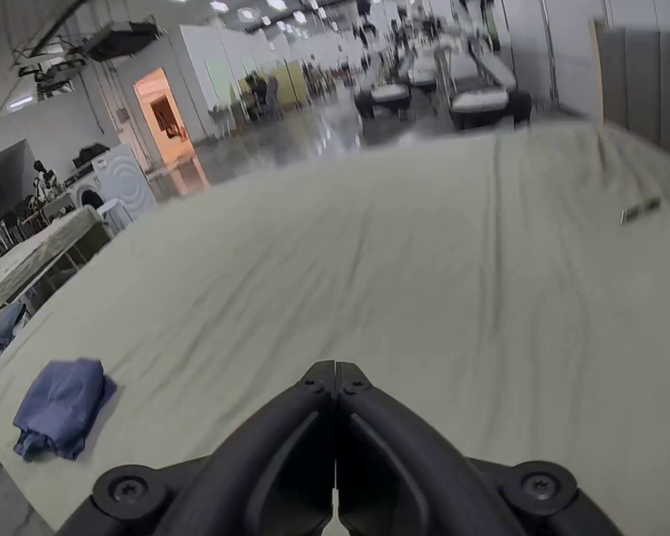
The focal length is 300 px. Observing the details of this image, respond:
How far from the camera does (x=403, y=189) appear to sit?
64.2 centimetres

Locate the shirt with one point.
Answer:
(60,407)

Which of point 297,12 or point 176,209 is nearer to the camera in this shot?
point 176,209

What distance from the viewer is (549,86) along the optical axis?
2281mm

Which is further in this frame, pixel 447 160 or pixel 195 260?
pixel 447 160

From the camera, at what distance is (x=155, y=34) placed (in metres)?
4.73

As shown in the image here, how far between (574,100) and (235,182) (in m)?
3.12

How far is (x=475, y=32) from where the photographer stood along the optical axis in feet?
5.12

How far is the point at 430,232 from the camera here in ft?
1.59

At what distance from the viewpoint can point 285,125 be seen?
5.28 metres

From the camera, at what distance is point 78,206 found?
2.13 metres

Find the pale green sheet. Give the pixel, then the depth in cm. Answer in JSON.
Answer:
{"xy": [372, 274], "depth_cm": 44.1}

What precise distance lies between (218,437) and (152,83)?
850.5 centimetres

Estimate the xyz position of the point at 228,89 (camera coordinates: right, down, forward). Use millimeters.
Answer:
(-2820, -4628, 6536)

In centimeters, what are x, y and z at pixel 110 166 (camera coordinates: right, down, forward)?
(-204.4, -87.1, 209.8)

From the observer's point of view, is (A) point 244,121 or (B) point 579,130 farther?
(A) point 244,121

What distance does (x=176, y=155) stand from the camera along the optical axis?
674.7cm

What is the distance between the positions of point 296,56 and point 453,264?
316.23 inches

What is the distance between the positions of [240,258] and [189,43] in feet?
24.73
